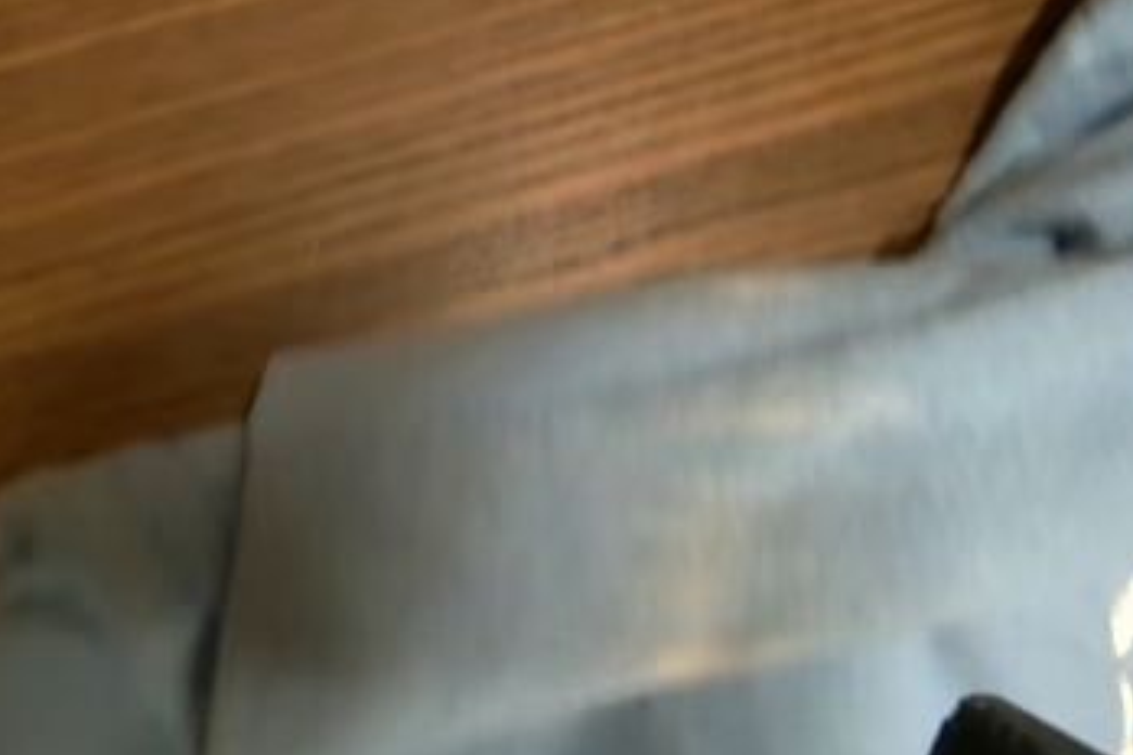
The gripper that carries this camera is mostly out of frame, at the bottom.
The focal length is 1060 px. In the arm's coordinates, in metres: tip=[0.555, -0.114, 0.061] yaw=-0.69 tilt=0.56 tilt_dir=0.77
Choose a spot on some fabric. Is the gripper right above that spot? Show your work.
Fabric: at (473, 655)
Going straight down, the gripper lands at: (422, 654)
Gap right in the image: about 0.006 m
Gap up in the image: about 0.000 m
Image right, in the arm's axes = (cos(yaw), sin(yaw)) = (cos(-0.69), sin(-0.69)) = (0.771, -0.637)
Image up, in the arm's axes = (-sin(yaw), cos(yaw)) = (0.637, 0.771)
Move = gap right * image right + gap up * image up = 0.006 * (0.771, -0.637) + 0.000 * (0.637, 0.771) = (0.005, -0.004) m
Target = tip + move = (0.555, -0.114) + (0.005, -0.004) = (0.560, -0.118) m
Length of the move = sqrt(0.005^2 + (-0.004)^2) = 0.006 m
Lined up (within 0.02 m)? 0.006 < 0.02, so yes
